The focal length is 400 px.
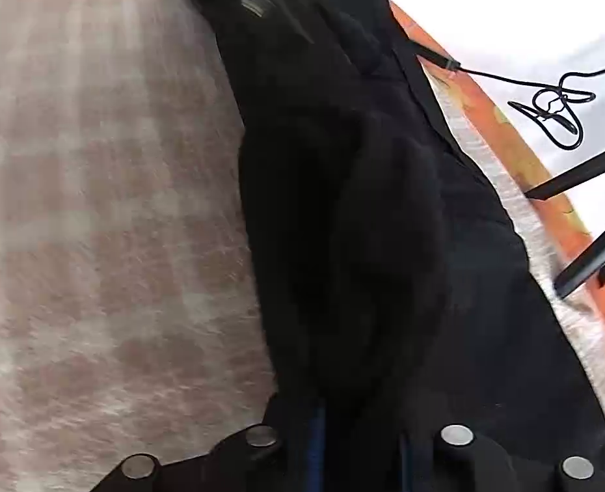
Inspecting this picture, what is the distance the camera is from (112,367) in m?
0.124

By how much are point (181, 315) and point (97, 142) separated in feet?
0.304

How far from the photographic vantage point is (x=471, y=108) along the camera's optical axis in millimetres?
328

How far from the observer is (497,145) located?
0.306 meters

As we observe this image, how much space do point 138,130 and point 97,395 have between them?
0.399 ft

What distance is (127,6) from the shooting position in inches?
9.19

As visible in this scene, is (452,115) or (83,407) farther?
(452,115)

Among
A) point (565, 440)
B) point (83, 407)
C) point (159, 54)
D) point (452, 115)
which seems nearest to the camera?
point (83, 407)

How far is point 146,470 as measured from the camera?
67 mm

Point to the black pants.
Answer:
(383, 211)

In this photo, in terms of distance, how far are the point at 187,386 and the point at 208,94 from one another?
15.2cm

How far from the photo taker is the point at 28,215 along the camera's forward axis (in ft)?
0.454

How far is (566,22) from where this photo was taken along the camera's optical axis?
27.2 cm

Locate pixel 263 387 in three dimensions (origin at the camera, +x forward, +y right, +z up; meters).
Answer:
(0.141, -0.015, -0.051)

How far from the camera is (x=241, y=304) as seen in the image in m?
0.155

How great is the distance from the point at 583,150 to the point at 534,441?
0.889ft

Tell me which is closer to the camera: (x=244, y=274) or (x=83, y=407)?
(x=83, y=407)

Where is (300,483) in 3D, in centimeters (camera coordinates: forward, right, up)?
(6.7, -0.1, -4.5)
